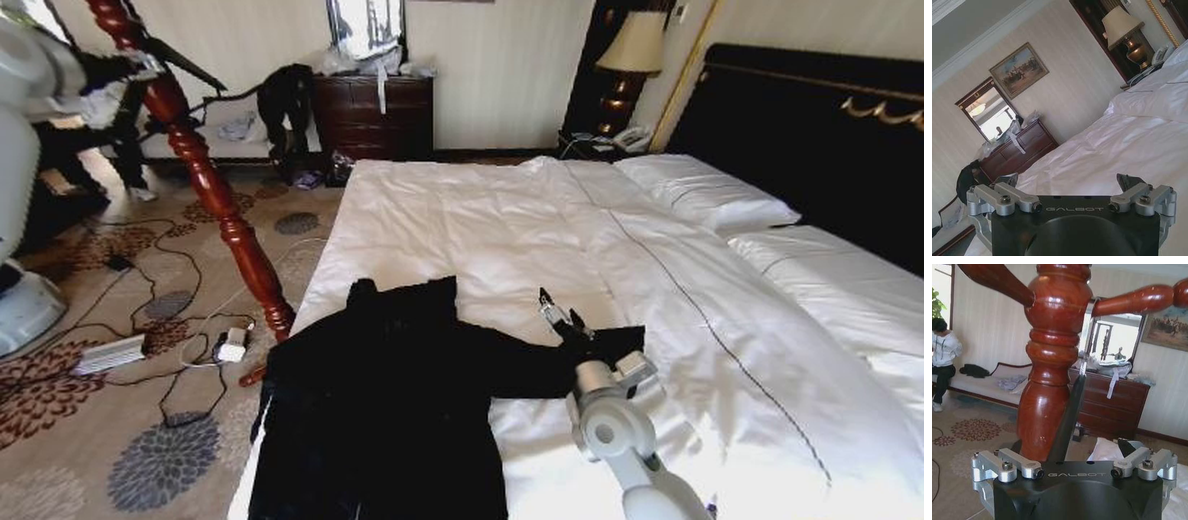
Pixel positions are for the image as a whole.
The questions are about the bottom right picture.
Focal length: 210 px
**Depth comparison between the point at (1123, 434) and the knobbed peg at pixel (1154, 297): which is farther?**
the point at (1123, 434)

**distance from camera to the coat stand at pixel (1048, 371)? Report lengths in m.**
0.278 metres

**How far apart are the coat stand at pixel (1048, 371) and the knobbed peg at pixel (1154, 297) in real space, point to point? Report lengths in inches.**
5.9 inches

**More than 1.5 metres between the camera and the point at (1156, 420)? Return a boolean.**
true

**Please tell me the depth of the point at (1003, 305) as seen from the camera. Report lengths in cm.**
341.8 centimetres

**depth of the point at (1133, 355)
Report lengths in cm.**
313.2 centimetres

